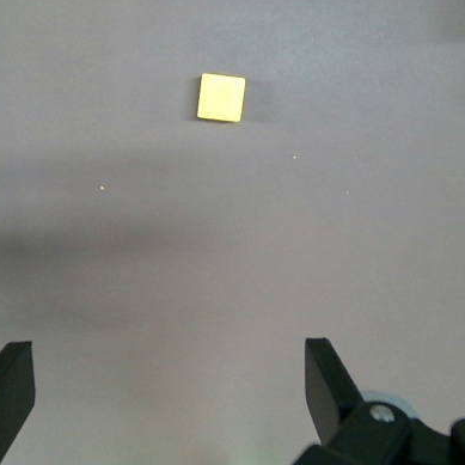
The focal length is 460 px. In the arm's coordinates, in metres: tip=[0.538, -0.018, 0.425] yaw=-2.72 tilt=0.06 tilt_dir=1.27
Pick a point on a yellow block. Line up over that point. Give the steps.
Yellow block: at (222, 93)
Going straight down, the gripper lands at: (202, 172)
Gap right in the picture ≈ 0.026 m
Gap up in the picture ≈ 0.097 m
Picture right, in the arm's axes = (cos(yaw), sin(yaw)) = (cos(-2.72), sin(-2.72)) = (-0.912, -0.409)
Picture up, in the arm's axes = (-sin(yaw), cos(yaw)) = (0.409, -0.912)
Move = gap right × picture right + gap up × picture up = 0.026 × (-0.912, -0.409) + 0.097 × (0.409, -0.912) = (0.016, -0.099) m
Goal = tip + move = (0.538, -0.018) + (0.016, -0.099) = (0.554, -0.117) m
Length of the move = √(0.016² + (-0.099)²) = 0.100 m
Lined up to begin with (within 0.02 m)? 0.100 ≥ 0.02, so no
